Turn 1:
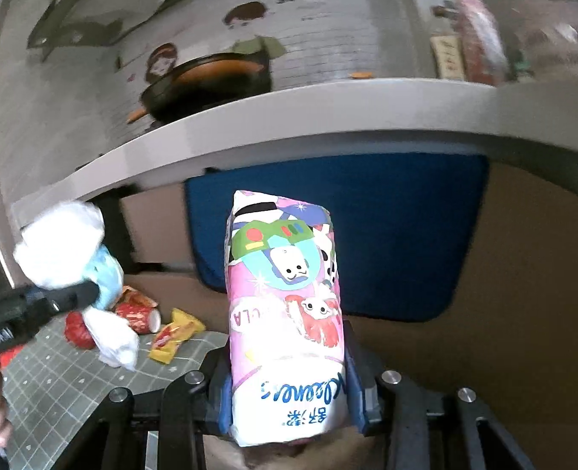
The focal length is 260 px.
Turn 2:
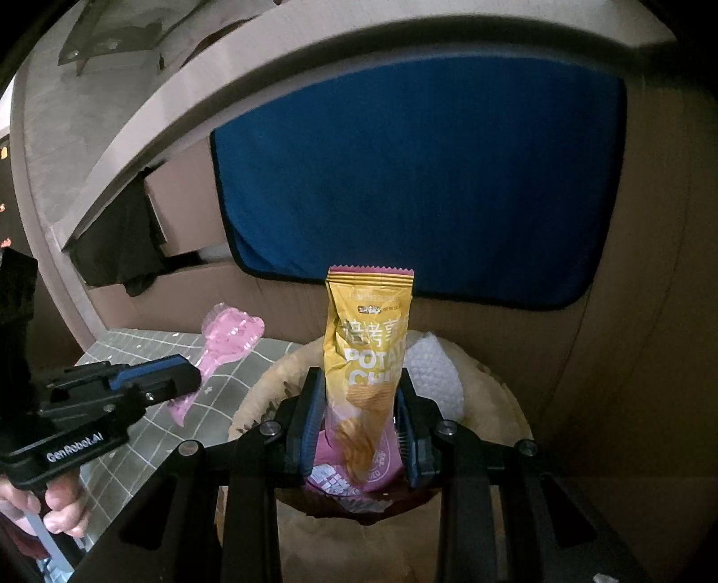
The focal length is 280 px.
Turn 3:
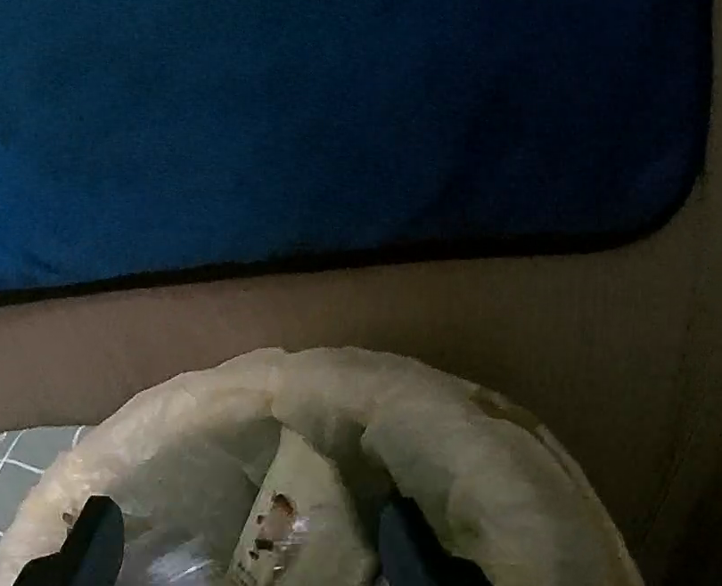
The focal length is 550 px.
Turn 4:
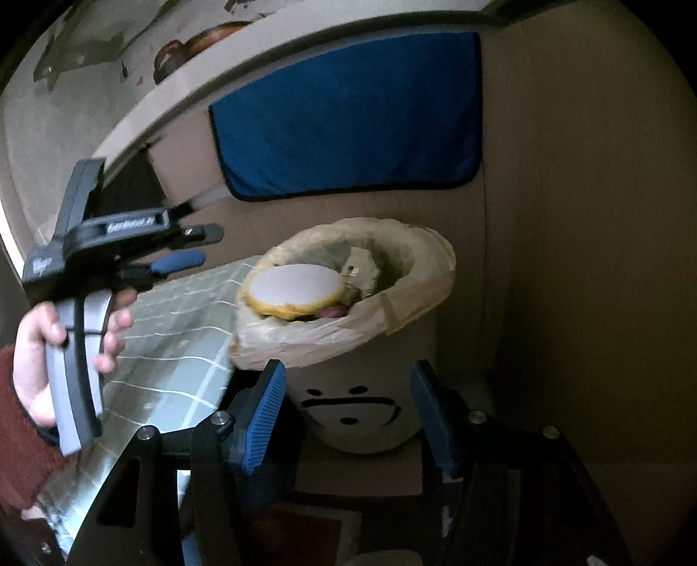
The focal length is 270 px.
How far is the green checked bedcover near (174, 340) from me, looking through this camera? 30.5 cm
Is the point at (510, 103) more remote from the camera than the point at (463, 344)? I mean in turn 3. no
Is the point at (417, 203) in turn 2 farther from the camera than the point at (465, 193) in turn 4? no
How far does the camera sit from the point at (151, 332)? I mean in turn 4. 34.2 cm
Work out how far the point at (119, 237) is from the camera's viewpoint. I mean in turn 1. 41.8 cm
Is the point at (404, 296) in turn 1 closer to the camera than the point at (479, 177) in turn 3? no
